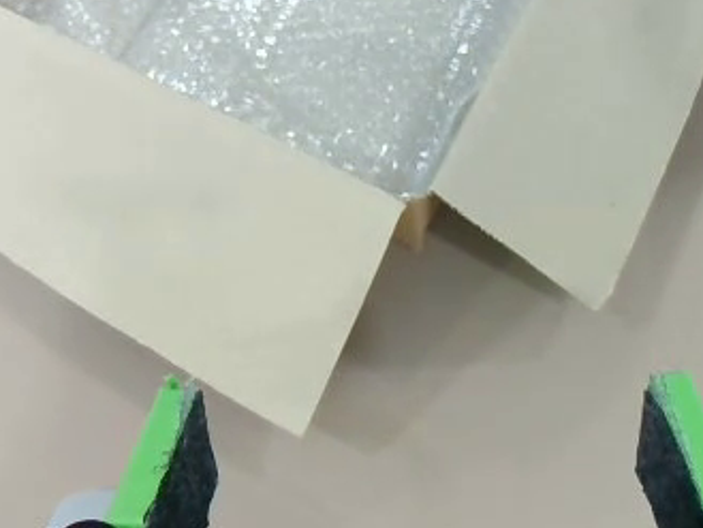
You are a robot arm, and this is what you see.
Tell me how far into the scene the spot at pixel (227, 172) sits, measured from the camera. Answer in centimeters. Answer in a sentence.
The z-distance from the camera to the spot at pixel (227, 172) is 35 centimeters.
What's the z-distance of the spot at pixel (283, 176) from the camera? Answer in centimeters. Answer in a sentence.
In this image, the depth of the spot at pixel (283, 176) is roughly 34 centimeters.
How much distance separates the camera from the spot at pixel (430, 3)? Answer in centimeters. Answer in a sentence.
From the lens, the spot at pixel (430, 3) is about 44 centimeters away.
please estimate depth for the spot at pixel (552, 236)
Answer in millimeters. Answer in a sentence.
Looking through the camera, the spot at pixel (552, 236) is about 349 millimeters away.
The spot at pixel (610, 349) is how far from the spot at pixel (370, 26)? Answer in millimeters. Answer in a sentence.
Between the spot at pixel (370, 26) and the spot at pixel (610, 349), the distance is 231 millimeters.
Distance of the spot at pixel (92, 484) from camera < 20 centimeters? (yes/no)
No
